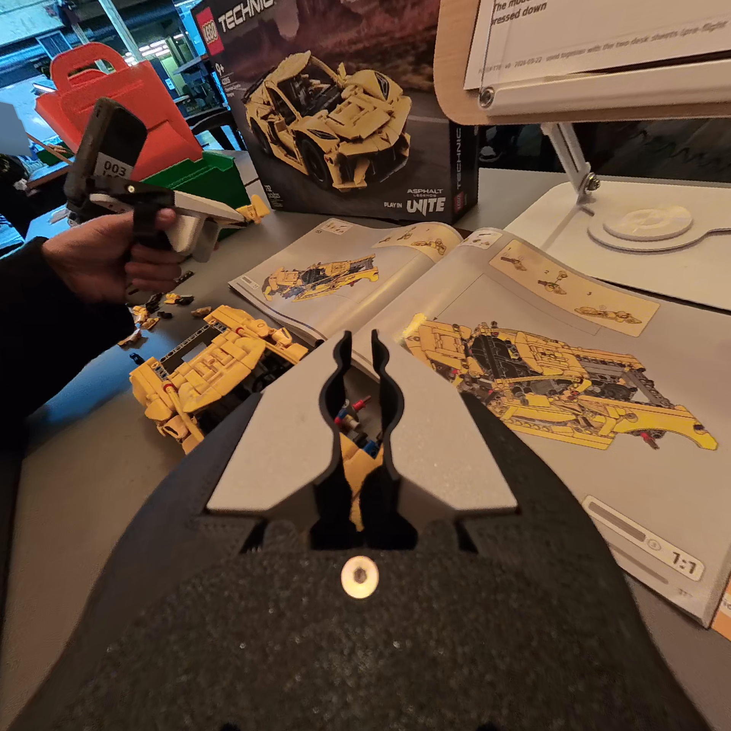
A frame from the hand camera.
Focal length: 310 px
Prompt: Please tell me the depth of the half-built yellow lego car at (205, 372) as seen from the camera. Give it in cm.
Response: Estimated at 21.4 centimetres.

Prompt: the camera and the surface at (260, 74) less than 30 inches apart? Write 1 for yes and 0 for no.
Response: 1

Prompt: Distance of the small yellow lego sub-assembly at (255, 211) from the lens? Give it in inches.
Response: 12.7 inches.

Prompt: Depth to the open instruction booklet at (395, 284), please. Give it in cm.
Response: Depth: 29.5 centimetres.

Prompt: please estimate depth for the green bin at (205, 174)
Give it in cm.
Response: 49.8 centimetres from the camera.

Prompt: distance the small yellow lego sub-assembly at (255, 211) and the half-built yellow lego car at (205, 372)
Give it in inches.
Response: Best guess: 7.8 inches.

